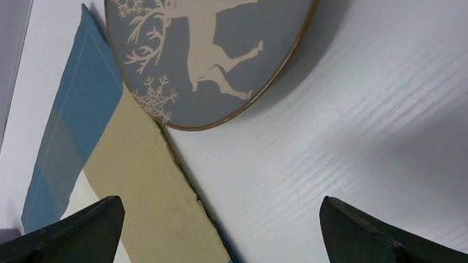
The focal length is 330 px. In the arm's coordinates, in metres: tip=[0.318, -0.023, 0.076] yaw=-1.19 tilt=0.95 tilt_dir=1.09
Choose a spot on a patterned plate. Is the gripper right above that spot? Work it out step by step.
Patterned plate: pixel (207, 28)
Where the gripper would land: (304, 173)
Offset right in the picture ≈ -0.076 m
Offset up in the picture ≈ 0.094 m
Picture right, in the arm's axes = (cos(yaw), sin(yaw)) = (cos(-1.19), sin(-1.19)) = (0.372, -0.928)
Picture up, in the arm's axes = (-sin(yaw), cos(yaw)) = (0.928, 0.372)
Move = offset right × picture right + offset up × picture up = -0.076 × (0.372, -0.928) + 0.094 × (0.928, 0.372) = (0.059, 0.105) m
Goal = tip + move = (0.318, -0.023) + (0.059, 0.105) = (0.377, 0.082) m
Distance to move = √(0.059² + 0.105²) = 0.120 m
Lined up (within 0.02 m)? 0.120 ≥ 0.02, so no
